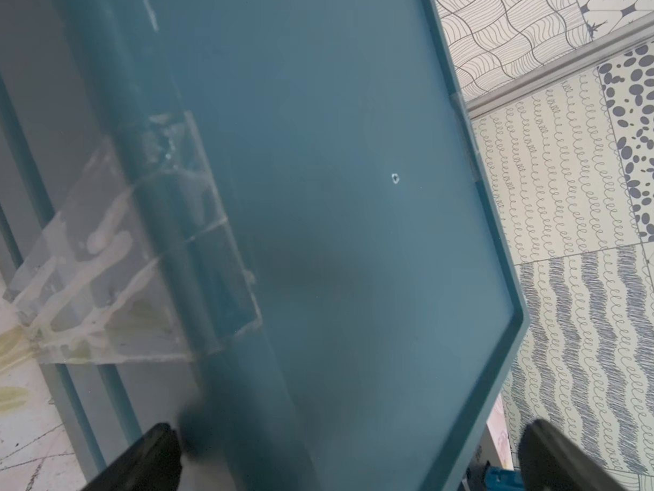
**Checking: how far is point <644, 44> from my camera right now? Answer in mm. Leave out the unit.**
591

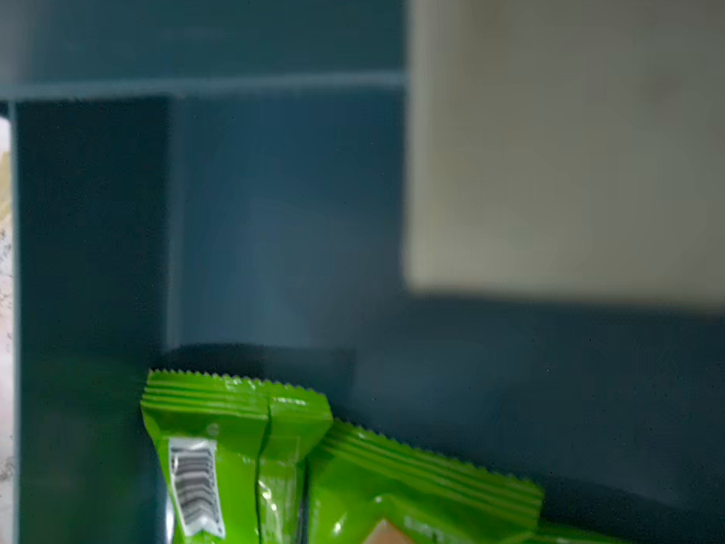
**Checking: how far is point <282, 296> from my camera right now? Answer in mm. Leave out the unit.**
146

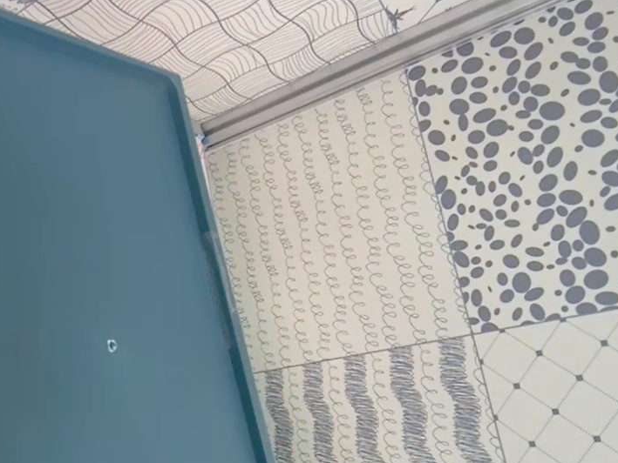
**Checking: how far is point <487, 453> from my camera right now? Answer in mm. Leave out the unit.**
744

